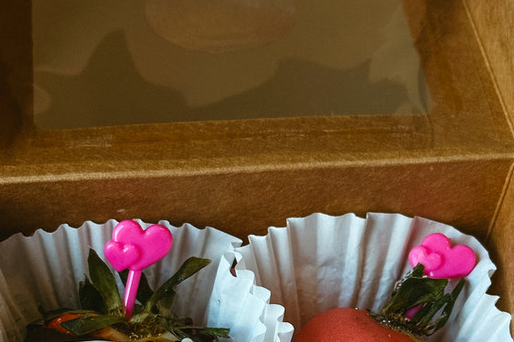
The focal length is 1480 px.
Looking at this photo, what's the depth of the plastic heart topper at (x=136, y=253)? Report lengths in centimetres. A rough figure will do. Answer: 27cm.
